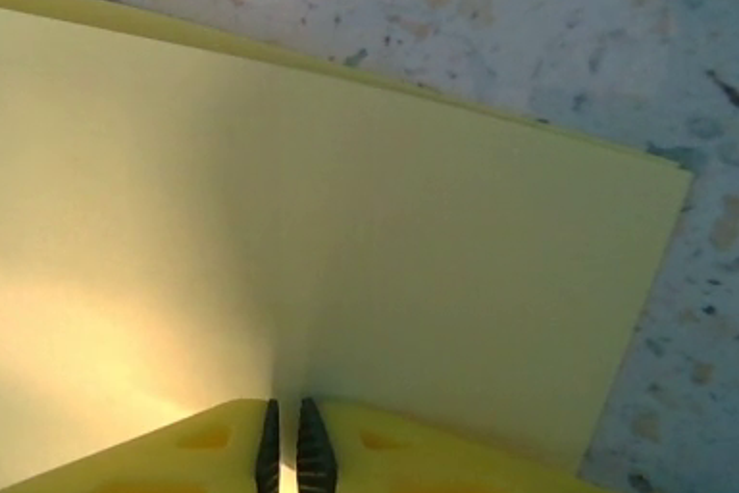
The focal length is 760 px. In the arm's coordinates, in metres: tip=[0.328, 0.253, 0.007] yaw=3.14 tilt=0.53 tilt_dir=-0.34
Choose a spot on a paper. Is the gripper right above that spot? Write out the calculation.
Paper: pixel (154, 220)
Spot straight below the gripper: (295, 436)
Error right in the picture: about -0.018 m
Error up in the picture: about 0.027 m
Picture right, in the arm's axes = (cos(yaw), sin(yaw)) = (cos(3.14), sin(3.14)) = (-1.000, 0.002)
Picture up, in the arm's axes = (-sin(yaw), cos(yaw)) = (-0.002, -1.000)
Move = error right * picture right + error up * picture up = -0.018 * (-1.000, 0.002) + 0.027 * (-0.002, -1.000) = (0.018, -0.027) m
Target = tip + move = (0.328, 0.253) + (0.018, -0.027) = (0.346, 0.226) m
Length of the move = sqrt(0.018^2 + (-0.027)^2) = 0.032 m
Lined up (within 0.02 m)? 0.032 >= 0.02, so no
